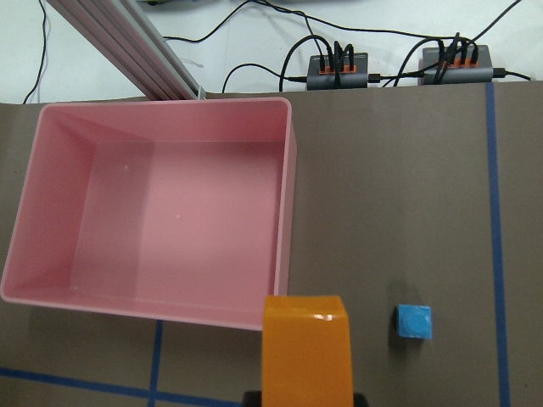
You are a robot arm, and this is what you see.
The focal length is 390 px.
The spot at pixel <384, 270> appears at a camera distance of 45.5 cm.
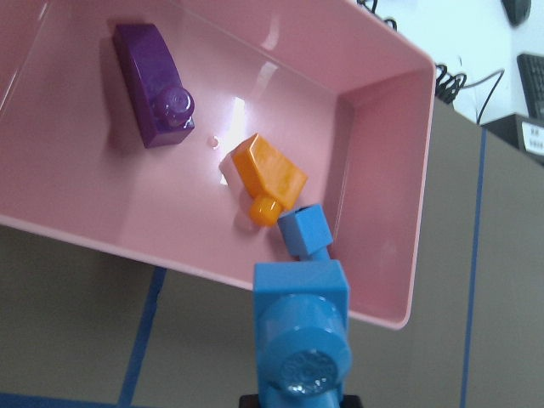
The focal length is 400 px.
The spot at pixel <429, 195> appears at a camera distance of 49.5 cm.
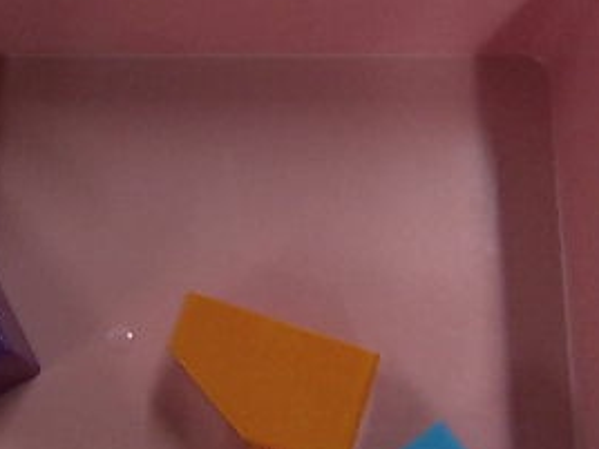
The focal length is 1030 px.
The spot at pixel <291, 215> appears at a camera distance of 36.9 cm.
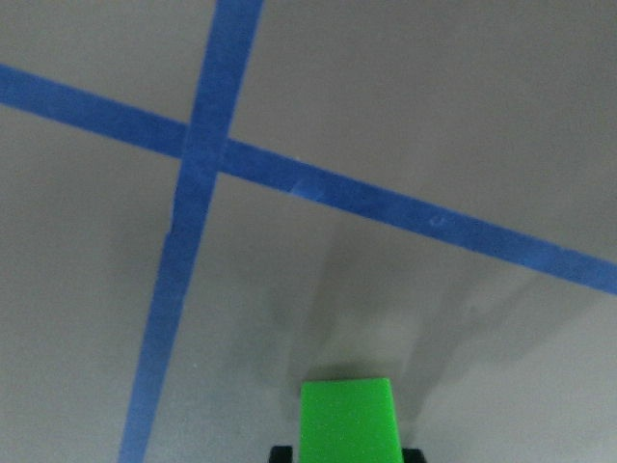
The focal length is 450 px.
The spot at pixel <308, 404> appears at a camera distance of 15.2 cm.
